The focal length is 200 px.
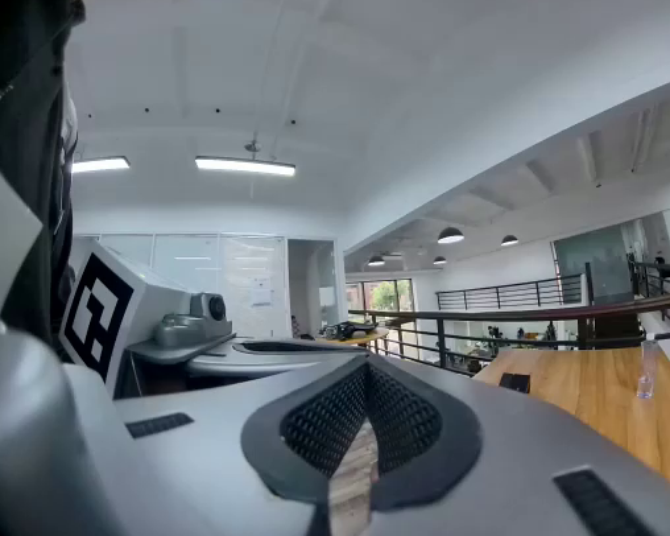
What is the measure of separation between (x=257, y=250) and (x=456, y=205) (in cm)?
522.7

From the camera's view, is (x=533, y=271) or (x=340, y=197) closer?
(x=340, y=197)

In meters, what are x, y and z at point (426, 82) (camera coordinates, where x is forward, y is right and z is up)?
(1.675, 0.998, 2.219)

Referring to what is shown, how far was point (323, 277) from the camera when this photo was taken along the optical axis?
4214mm

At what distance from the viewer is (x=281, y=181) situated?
357.2cm

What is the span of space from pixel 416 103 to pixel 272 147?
219.4 centimetres

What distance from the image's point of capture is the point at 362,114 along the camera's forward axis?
239.0 centimetres

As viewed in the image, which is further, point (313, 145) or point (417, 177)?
point (313, 145)

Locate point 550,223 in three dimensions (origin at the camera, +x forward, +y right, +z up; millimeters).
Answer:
(3905, 6485, 1337)

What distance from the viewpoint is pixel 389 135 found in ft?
8.099

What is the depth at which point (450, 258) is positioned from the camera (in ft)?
24.323

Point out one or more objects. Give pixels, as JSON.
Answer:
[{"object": "small bottle", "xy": [646, 371]}, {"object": "wooden table", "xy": [607, 404]}]

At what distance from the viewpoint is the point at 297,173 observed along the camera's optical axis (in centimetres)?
355.3

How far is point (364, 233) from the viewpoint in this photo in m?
3.131

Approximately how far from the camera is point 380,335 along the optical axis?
2.285 meters

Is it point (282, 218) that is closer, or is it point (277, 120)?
point (277, 120)

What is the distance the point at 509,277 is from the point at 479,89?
21.802 ft

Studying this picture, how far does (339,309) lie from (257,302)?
1399mm
